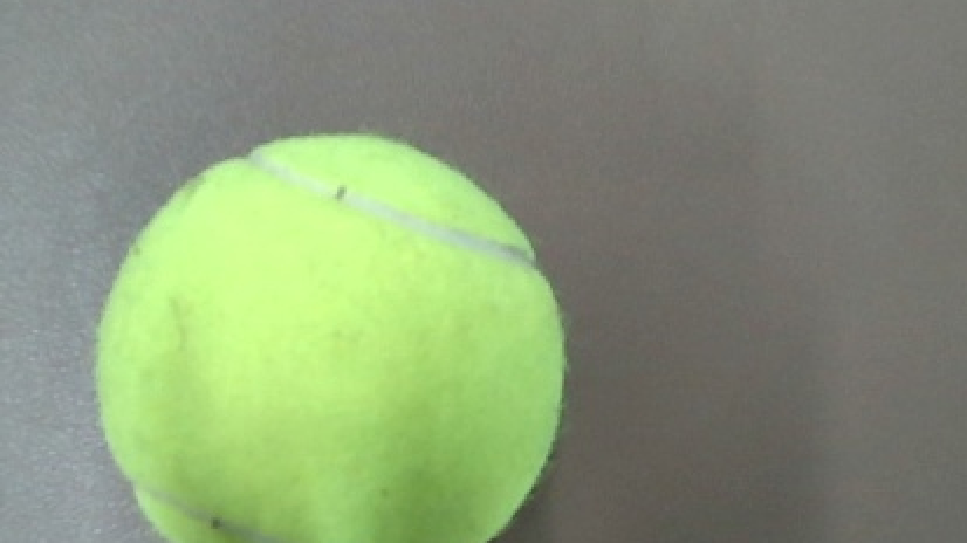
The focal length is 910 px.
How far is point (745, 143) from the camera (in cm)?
16.5
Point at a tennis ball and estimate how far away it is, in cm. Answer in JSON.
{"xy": [331, 345], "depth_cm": 10.7}
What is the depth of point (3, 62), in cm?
15.2
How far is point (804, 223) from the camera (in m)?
0.17
